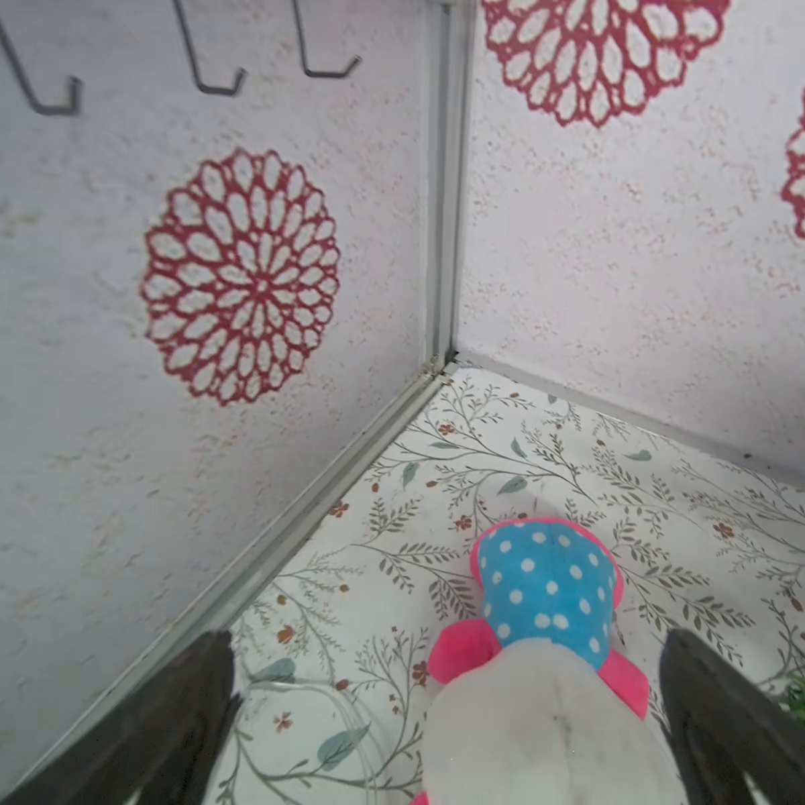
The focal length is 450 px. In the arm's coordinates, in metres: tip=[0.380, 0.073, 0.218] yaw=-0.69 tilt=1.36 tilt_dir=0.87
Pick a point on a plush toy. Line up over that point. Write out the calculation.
Plush toy: at (541, 663)
Spot straight below the gripper: below the image
Gap right in the image: about 0.049 m
Gap up in the image: about 0.057 m
Image right, in the arm's axes = (cos(yaw), sin(yaw)) = (cos(-0.69), sin(-0.69)) = (0.771, -0.637)
Image up, in the arm's axes = (-sin(yaw), cos(yaw)) = (0.637, 0.771)
Move = gap right * image right + gap up * image up = 0.049 * (0.771, -0.637) + 0.057 * (0.637, 0.771) = (0.074, 0.013) m
New position = tip + move = (0.380, 0.073) + (0.074, 0.013) = (0.454, 0.086) m
Distance to move = sqrt(0.074^2 + 0.013^2) = 0.075 m
Lined up already (within 0.02 m)? 0.075 >= 0.02, so no
